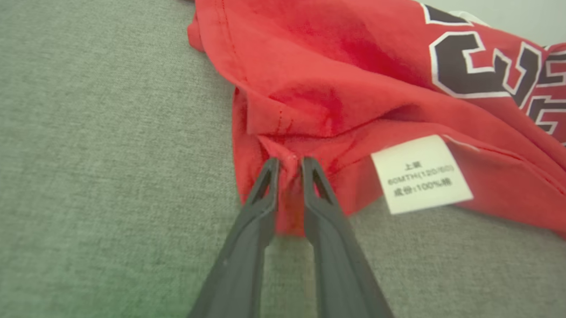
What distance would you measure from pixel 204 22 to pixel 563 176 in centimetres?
21.2

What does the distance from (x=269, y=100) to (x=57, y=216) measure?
91mm

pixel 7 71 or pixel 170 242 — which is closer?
pixel 170 242

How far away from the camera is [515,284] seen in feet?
0.39

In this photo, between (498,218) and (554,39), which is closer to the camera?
(498,218)

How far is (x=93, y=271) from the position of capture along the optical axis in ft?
0.28

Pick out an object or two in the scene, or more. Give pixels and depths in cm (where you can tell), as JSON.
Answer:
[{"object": "garment", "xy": [329, 71], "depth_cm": 12.0}, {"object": "label", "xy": [420, 174]}]

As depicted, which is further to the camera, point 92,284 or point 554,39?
point 554,39

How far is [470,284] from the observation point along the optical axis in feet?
0.38

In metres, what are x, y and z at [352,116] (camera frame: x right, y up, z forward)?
(0.032, 0.020, 0.118)

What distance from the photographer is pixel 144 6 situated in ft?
0.56

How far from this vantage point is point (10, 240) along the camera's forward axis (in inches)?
3.26

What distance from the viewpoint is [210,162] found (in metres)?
0.12

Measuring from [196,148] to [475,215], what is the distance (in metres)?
0.15

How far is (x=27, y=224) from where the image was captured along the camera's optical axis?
0.09 metres

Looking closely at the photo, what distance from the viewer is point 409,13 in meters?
0.15

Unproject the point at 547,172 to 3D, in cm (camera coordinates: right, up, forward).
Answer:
(13.6, -0.7, 12.4)

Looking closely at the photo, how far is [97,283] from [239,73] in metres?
0.10
